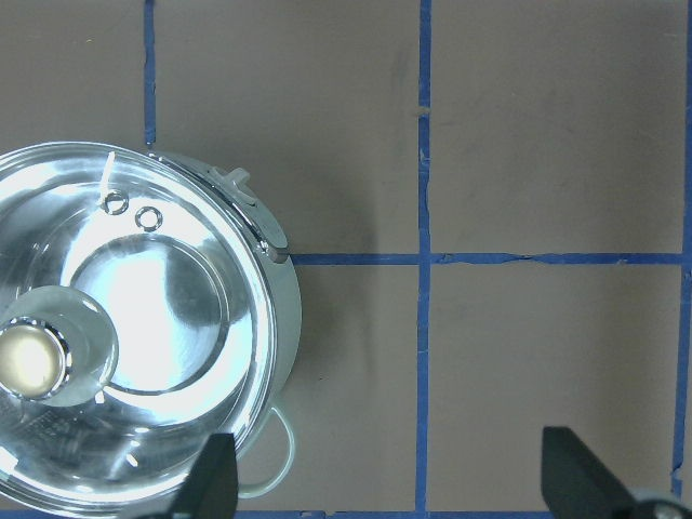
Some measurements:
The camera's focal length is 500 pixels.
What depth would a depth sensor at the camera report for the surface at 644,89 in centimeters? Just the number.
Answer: 43.7
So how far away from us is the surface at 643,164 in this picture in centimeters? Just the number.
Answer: 44.1
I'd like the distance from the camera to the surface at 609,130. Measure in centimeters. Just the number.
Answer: 43.9
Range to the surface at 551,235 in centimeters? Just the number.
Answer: 44.4
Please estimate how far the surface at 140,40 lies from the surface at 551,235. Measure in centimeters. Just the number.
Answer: 40.1
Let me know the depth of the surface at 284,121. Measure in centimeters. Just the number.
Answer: 43.9
